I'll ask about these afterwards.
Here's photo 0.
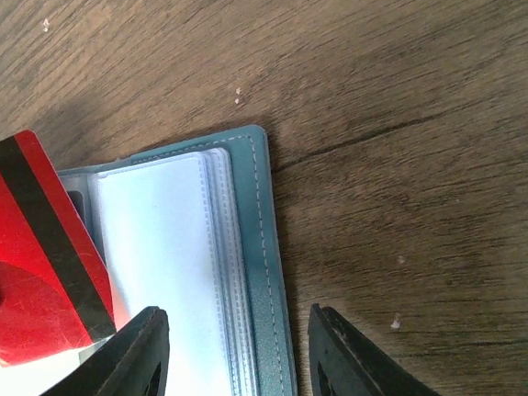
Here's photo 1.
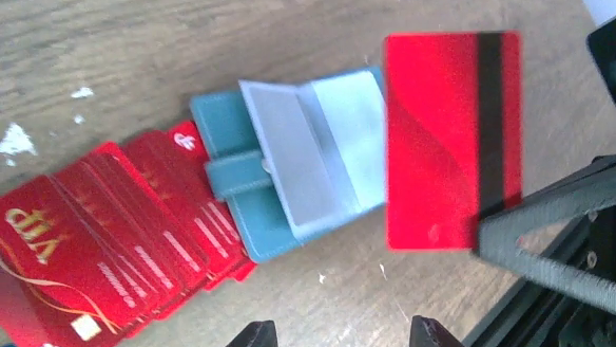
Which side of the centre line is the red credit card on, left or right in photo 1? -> right
